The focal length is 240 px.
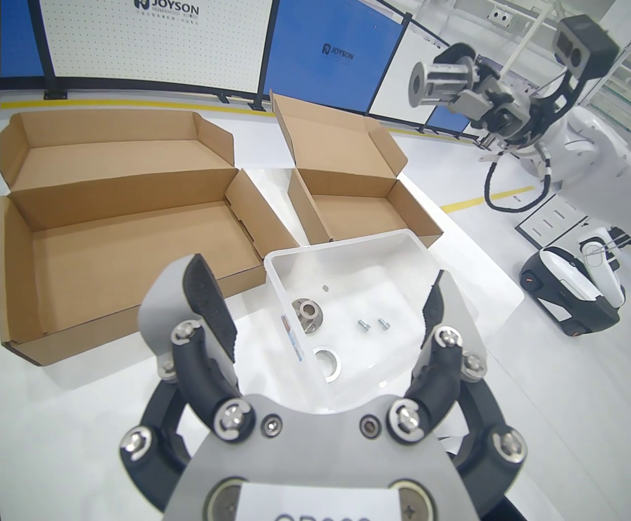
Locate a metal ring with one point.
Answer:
[327,363]

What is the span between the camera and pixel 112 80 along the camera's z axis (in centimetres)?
144.3

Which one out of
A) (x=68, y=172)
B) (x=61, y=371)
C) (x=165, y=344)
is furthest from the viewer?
(x=68, y=172)

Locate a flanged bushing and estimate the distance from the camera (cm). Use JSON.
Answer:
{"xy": [308, 314], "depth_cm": 38.2}

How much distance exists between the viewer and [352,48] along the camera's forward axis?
1.96 meters

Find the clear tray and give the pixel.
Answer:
[275, 261]

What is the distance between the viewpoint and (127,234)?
1.184 ft

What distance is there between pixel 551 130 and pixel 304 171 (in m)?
0.42

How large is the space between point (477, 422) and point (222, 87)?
2.32 meters

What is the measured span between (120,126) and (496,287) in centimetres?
94.2

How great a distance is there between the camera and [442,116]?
10.554 ft

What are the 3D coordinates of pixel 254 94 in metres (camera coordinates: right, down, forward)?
(-0.491, -1.374, 1.906)

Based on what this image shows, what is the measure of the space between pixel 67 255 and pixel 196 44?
193.3 centimetres

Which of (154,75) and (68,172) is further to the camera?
(154,75)

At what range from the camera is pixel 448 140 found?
10.992 feet

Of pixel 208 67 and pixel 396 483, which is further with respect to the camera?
pixel 208 67

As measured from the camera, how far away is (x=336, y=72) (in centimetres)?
206.8

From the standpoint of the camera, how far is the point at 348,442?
0.06 m

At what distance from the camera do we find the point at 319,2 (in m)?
1.60

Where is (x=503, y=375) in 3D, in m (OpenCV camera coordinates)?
(0.944, 0.568, 1.121)
